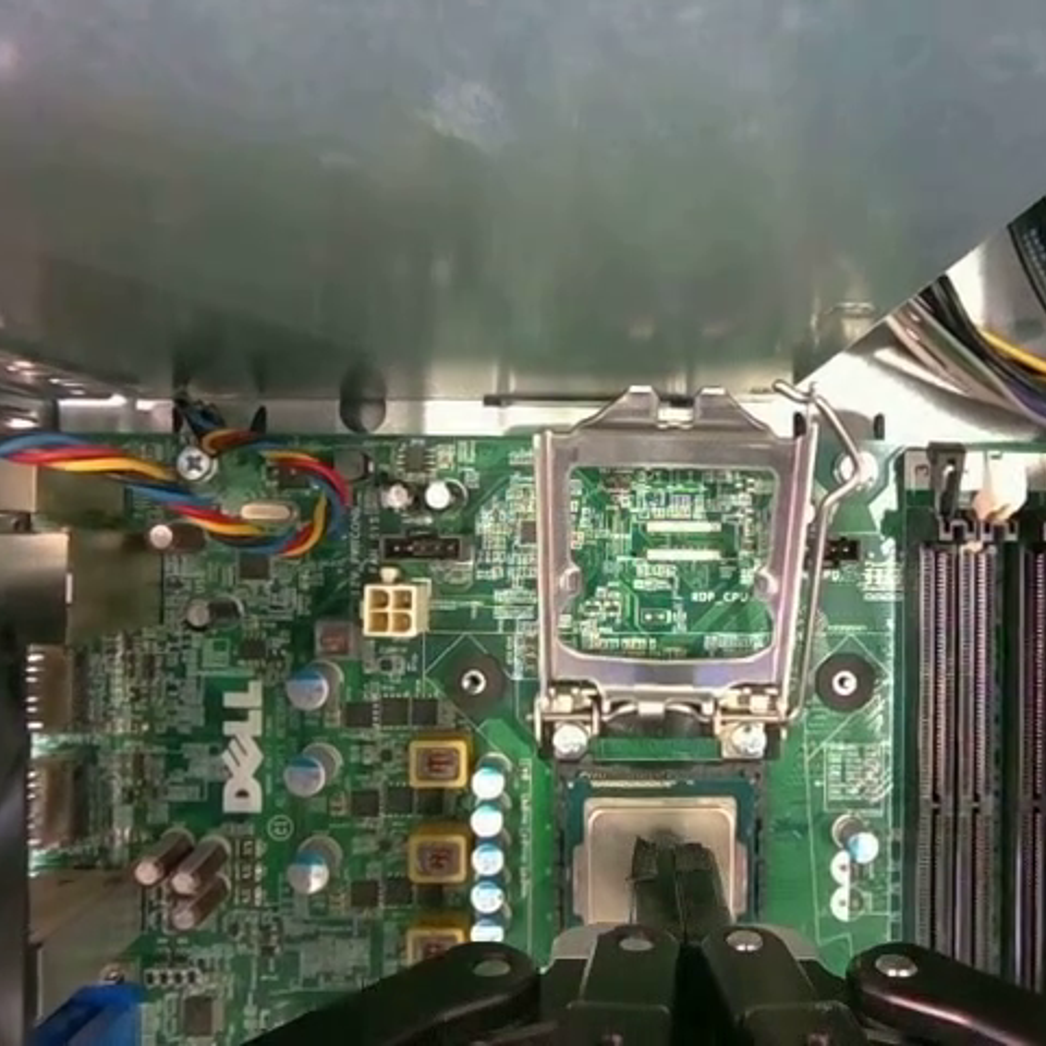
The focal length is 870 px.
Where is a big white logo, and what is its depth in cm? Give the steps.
Position in the image: (242, 796)
Endpoints: (242, 691), (242, 813)
Size in pixels = 813 - 691 = 122 px
Physical size ~ 2.5 cm
Distance = focal length * physical size / size in pixels = 870 * 2.5 / 122 = 17.8 cm
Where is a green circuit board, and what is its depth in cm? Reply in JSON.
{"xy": [670, 543], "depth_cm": 17.7}
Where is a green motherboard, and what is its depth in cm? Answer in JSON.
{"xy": [373, 796], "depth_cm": 17.4}
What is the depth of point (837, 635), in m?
0.178
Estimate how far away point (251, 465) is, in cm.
17.5
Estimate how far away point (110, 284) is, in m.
0.100
